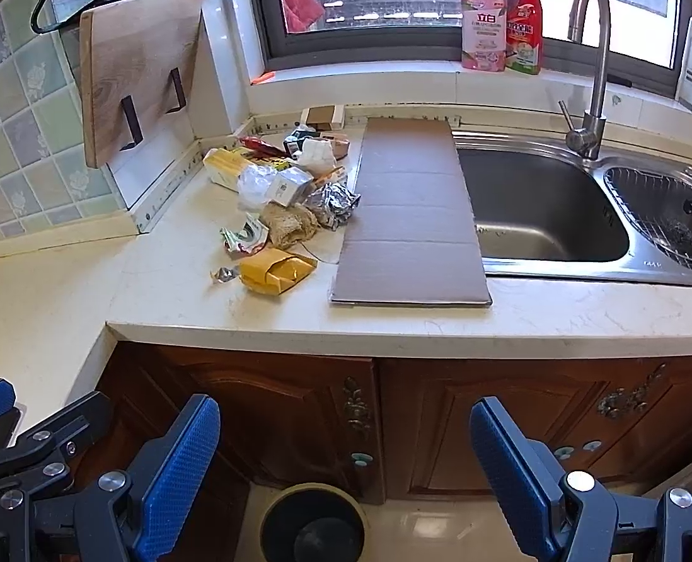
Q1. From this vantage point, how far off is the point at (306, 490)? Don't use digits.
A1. eighty-seven centimetres

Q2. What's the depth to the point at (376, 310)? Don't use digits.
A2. forty-eight centimetres

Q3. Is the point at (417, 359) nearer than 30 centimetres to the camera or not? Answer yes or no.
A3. no

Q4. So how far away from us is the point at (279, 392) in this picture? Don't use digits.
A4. fifty-six centimetres

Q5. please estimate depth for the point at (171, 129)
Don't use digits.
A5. seventy-one centimetres

